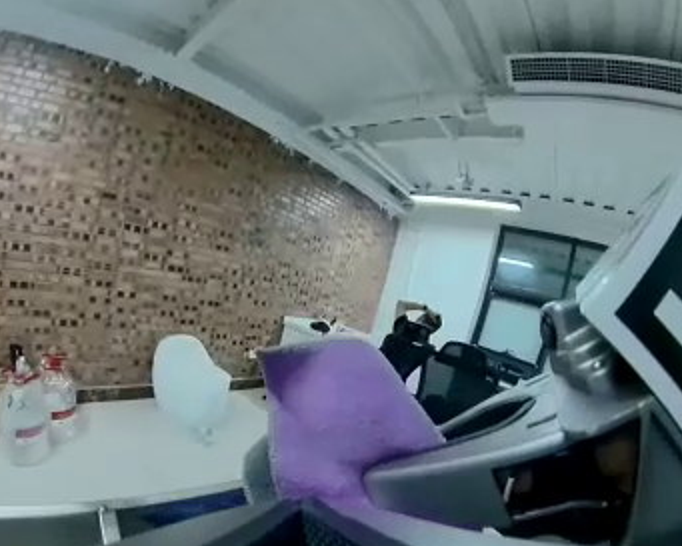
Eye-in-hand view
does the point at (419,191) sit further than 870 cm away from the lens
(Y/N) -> N
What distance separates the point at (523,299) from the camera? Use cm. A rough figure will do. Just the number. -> 427
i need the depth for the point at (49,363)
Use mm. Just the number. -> 1438
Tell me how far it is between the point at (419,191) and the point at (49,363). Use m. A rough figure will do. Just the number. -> 4.90
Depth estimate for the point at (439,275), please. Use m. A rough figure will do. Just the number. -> 4.94
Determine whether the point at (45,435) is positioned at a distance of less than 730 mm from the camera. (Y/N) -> N
